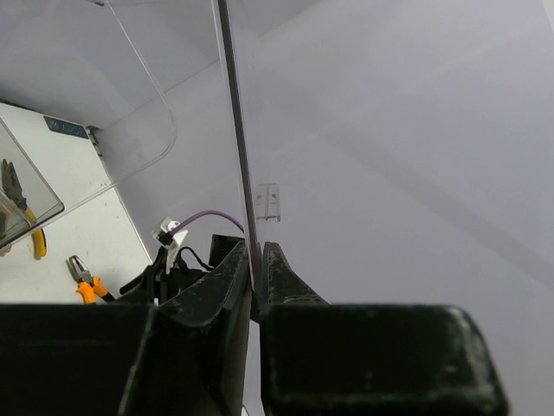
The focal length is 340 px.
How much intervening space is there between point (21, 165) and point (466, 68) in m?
0.774

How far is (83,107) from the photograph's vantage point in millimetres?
712

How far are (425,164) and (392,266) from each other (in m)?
0.228

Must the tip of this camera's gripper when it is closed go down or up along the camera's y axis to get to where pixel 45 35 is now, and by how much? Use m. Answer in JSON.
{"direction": "up", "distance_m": 0.272}

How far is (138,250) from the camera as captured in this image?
742 mm

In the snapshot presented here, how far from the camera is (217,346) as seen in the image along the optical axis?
0.051m

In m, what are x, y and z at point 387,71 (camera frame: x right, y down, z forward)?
(0.246, -0.294, 0.710)

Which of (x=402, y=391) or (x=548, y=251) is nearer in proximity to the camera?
(x=402, y=391)

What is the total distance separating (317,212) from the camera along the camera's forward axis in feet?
2.486

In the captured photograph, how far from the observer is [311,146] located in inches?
29.52

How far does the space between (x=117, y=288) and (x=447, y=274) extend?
666 millimetres

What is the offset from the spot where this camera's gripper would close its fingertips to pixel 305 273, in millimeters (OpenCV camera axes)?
(86, 124, 622)

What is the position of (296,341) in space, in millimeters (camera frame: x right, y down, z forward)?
(2, 12, 32)

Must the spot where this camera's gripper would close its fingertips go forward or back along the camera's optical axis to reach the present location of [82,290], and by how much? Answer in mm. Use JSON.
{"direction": "forward", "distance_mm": 390}

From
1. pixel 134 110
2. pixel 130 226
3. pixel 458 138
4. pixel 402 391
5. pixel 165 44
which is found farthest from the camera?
pixel 134 110

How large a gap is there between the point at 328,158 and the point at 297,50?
0.801 ft

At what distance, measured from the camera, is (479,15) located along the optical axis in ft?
2.201

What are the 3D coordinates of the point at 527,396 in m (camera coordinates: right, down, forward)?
(0.538, 0.387, 0.706)

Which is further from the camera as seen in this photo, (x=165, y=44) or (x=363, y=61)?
(x=363, y=61)

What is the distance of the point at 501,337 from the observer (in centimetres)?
70.6

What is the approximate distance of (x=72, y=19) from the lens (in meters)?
0.485

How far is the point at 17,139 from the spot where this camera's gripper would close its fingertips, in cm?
61.4

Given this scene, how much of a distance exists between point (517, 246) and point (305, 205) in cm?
44.0

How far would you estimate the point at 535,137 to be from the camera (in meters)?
0.667

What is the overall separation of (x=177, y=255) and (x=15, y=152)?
269 millimetres

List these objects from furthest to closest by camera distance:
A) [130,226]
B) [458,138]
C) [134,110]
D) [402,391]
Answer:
1. [134,110]
2. [130,226]
3. [458,138]
4. [402,391]

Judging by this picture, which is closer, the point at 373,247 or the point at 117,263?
the point at 117,263
